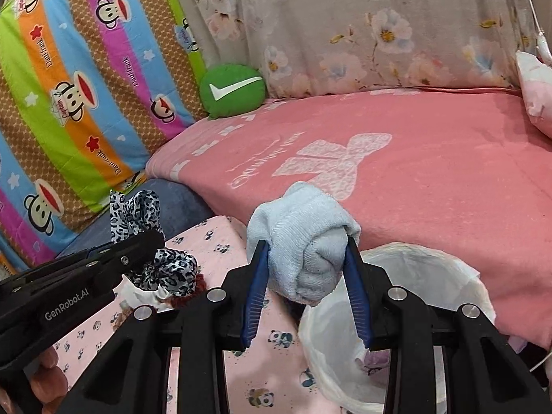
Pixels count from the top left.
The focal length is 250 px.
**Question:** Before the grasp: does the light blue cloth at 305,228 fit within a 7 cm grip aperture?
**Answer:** Yes.

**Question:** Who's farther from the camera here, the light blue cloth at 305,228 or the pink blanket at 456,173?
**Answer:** The pink blanket.

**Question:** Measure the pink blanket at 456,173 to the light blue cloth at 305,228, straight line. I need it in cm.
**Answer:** 41.3 cm.

